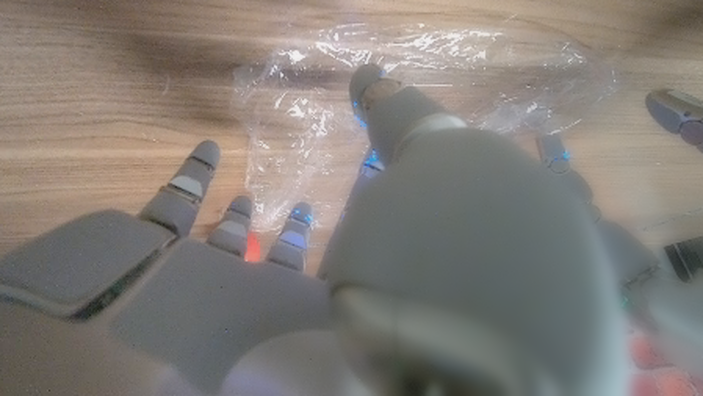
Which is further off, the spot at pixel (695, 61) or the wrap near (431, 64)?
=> The spot at pixel (695, 61).
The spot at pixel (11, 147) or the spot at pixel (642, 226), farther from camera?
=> The spot at pixel (642, 226).
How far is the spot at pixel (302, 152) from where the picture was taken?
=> Approximately 26.0 centimeters.
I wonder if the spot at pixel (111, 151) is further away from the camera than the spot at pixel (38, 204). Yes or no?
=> No.
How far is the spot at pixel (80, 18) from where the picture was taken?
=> Approximately 14.0 centimeters.
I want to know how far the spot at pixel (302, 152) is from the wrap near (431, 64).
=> Approximately 10.7 centimeters.
